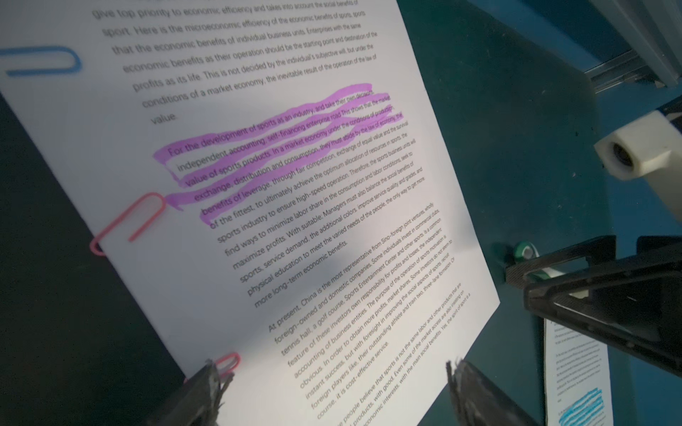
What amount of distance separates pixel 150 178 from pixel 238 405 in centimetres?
10.0

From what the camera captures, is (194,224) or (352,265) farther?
(352,265)

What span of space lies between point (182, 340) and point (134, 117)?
0.289 ft

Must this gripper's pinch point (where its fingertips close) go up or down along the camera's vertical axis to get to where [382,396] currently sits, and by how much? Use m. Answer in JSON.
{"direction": "down", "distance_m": 0.045}

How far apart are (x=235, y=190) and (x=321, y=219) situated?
0.05m

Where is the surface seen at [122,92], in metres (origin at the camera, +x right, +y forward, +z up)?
(-0.086, 0.096, 0.053)

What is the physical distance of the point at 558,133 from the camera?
0.32 m

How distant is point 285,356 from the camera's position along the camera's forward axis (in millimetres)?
120

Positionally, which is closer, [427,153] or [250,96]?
[250,96]

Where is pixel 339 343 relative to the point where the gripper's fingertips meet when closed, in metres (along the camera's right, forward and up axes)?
(0.001, 0.040, -0.008)

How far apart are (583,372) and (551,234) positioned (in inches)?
6.85

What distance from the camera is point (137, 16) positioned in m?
0.10

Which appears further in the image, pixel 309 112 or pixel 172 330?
pixel 309 112

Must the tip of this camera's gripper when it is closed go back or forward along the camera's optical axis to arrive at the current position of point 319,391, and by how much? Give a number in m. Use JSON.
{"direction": "forward", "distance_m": 0.033}

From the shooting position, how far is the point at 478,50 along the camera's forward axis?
0.23m

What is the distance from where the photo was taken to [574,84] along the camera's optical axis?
360mm

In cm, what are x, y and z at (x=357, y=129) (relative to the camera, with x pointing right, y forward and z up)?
(1.3, 15.2, 6.1)

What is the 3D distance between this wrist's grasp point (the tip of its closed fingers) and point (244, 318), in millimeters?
48

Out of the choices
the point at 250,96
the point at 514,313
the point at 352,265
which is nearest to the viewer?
the point at 250,96

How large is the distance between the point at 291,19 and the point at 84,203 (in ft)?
0.43

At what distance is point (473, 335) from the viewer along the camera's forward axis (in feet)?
0.65

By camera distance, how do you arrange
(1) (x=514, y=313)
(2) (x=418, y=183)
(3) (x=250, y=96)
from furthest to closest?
(1) (x=514, y=313)
(2) (x=418, y=183)
(3) (x=250, y=96)

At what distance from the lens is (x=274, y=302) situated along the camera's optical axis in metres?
0.12

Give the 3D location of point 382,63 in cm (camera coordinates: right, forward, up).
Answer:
(3.2, 16.7, 11.1)

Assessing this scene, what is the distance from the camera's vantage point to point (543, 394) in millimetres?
247

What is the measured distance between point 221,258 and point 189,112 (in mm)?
63

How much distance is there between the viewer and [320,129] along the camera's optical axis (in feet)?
0.46
